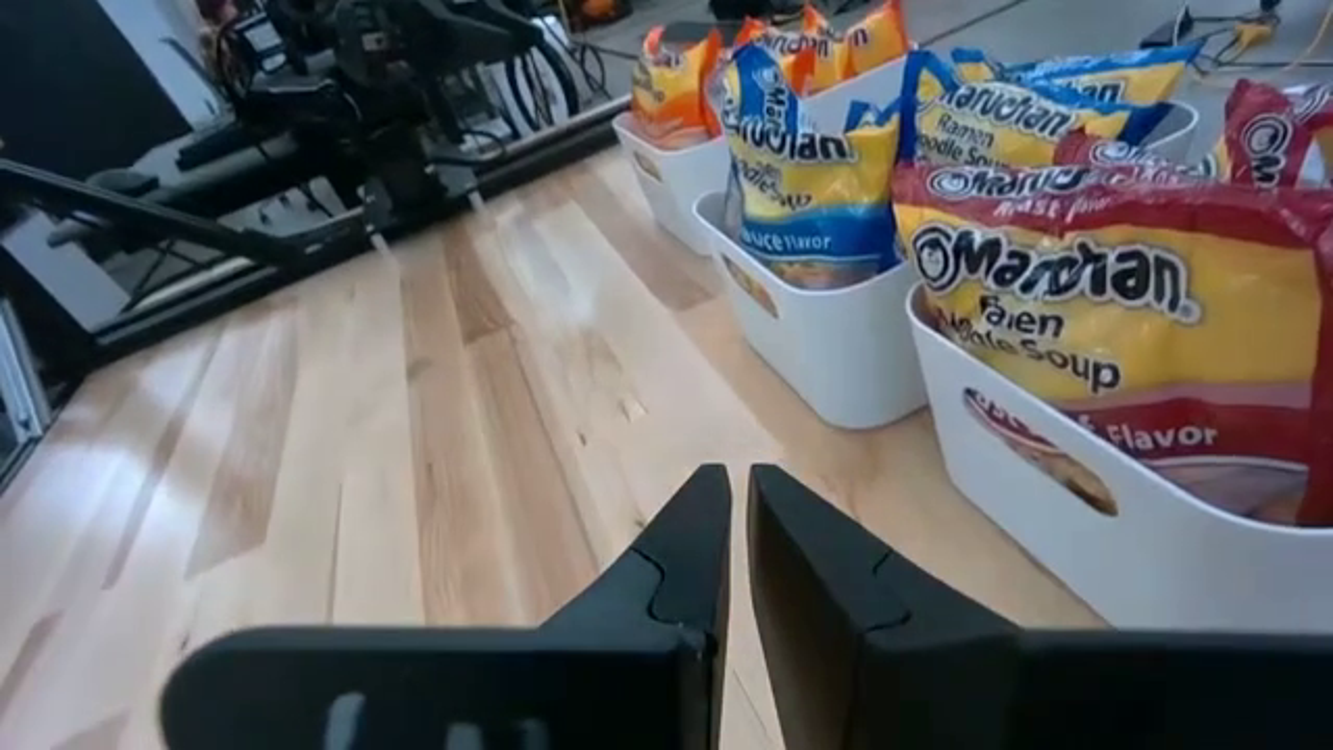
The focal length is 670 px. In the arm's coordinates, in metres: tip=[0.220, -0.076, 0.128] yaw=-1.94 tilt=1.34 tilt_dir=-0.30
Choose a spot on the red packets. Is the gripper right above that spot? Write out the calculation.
Red packets: at (1063, 282)
Going straight down, the gripper lands: below the image
Error right in the image ~ 0.087 m
Error up in the image ~ 0.078 m
Image right, in the arm's axes = (cos(yaw), sin(yaw)) = (cos(-1.94), sin(-1.94)) = (-0.361, -0.933)
Image up, in the arm's axes = (-sin(yaw), cos(yaw)) = (0.933, -0.361)
Move = error right * image right + error up * image up = 0.087 * (-0.361, -0.933) + 0.078 * (0.933, -0.361) = (0.041, -0.109) m
New position = tip + move = (0.220, -0.076) + (0.041, -0.109) = (0.261, -0.185) m
Length of the move = sqrt(0.041**2 + (-0.109)**2) = 0.116 m
Lined up (within 0.02 m)? 0.116 >= 0.02, so no
